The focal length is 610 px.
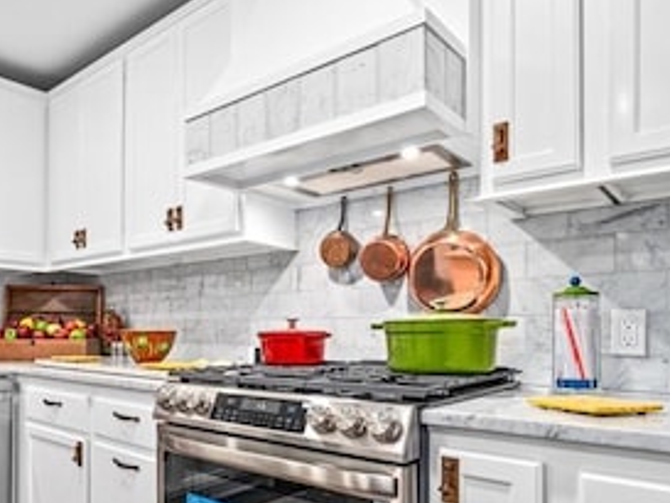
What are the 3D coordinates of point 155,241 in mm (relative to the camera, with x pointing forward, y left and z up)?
(2536, 784, 39)

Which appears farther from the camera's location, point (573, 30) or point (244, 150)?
point (244, 150)

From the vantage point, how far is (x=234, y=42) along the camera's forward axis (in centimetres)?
219

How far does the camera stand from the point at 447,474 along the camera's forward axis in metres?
1.31

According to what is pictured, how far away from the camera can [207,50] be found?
246cm

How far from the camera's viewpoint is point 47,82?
3.34 meters

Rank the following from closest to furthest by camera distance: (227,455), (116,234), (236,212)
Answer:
1. (227,455)
2. (236,212)
3. (116,234)

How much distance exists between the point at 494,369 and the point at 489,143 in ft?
2.03

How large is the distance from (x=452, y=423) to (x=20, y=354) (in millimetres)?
2342

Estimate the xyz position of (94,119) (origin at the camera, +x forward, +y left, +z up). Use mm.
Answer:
(2882, 1188, 641)

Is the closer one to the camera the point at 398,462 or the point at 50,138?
the point at 398,462

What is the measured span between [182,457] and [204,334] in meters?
1.09

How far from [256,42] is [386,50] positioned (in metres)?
0.56

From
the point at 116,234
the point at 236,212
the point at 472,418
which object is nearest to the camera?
the point at 472,418

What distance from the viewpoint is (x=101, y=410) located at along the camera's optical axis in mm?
2050

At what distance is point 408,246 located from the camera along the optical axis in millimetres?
2207

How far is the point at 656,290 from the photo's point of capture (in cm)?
180

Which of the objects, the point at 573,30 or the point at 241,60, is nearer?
the point at 573,30

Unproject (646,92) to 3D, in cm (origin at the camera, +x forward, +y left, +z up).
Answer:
(155, -64, 33)

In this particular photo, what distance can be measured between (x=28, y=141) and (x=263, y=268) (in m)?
1.56

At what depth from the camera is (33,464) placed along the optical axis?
232 centimetres

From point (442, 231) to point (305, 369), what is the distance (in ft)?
2.14

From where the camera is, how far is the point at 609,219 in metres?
1.87
